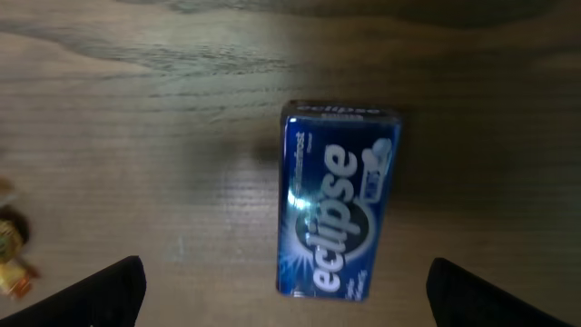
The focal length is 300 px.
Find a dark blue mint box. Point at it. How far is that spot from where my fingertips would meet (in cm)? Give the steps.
Where the fingertips would meet: at (289, 257), depth ≈ 9.9 cm
Dark blue mint box: at (339, 136), depth ≈ 9.3 cm
Ahead = object depth − fingertip depth = 9.3 − 9.9 = -0.6 cm
Right of the fingertips ≈ 1.6 cm
Down from the fingertips ≈ -4.0 cm
Distance = √(ahead² + right² + down²) = √((-0.6)² + 1.6² + (-4.0)²) = 4.3 cm
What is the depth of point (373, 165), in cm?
9.6
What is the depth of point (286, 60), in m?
0.106
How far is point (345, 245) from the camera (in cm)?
10.9
